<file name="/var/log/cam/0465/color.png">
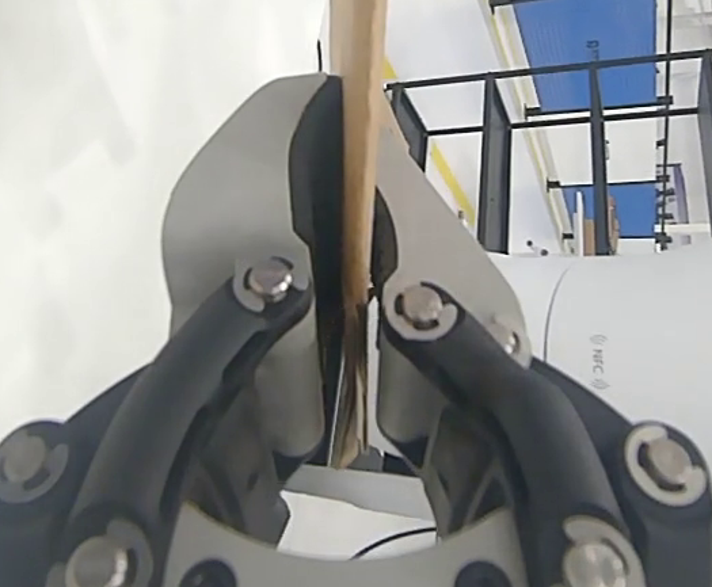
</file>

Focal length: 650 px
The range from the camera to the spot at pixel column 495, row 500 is 81 mm.
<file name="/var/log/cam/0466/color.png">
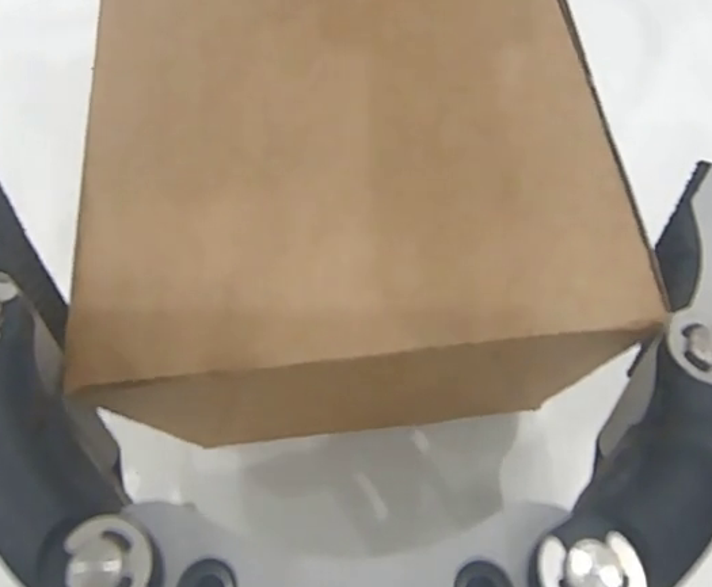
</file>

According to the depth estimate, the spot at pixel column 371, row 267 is 90 mm from the camera.
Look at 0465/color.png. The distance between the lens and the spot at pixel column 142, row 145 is 316 mm.
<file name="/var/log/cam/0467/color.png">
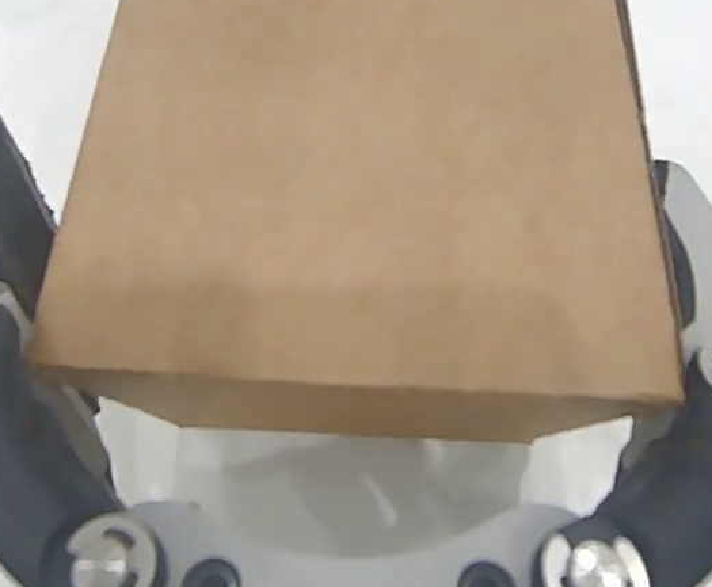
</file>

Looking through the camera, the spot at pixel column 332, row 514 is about 153 mm away.
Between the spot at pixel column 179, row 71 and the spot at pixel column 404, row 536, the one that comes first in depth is the spot at pixel column 179, row 71.
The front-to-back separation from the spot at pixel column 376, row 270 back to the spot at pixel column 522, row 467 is 67 mm.
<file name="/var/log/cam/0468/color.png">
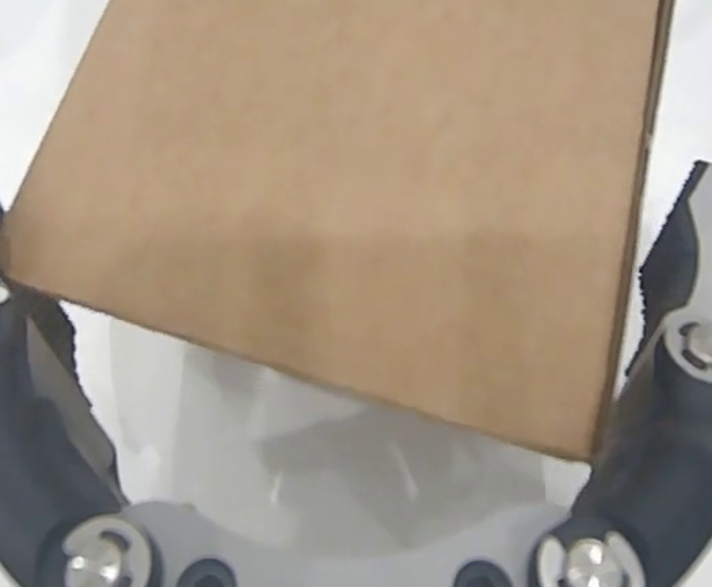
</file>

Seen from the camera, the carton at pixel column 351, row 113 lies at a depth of 95 mm.
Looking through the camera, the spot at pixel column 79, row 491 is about 74 mm away.
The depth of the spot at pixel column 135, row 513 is 70 mm.
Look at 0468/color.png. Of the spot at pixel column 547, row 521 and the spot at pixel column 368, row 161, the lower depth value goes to the spot at pixel column 547, row 521.
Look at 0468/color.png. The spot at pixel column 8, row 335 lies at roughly 79 mm from the camera.
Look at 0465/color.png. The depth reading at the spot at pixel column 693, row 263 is 466 mm.
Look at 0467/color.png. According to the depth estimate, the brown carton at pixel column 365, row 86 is 92 mm from the camera.
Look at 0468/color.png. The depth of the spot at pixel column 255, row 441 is 158 mm.
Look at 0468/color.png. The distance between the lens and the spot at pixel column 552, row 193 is 92 mm.
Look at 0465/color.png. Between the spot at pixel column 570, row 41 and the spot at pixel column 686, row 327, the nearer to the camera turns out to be the spot at pixel column 686, row 327.
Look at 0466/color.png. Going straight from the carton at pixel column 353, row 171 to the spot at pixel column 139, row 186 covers 32 mm.
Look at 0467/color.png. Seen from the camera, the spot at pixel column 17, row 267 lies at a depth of 99 mm.
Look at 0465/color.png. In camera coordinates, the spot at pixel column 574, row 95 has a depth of 3465 mm.
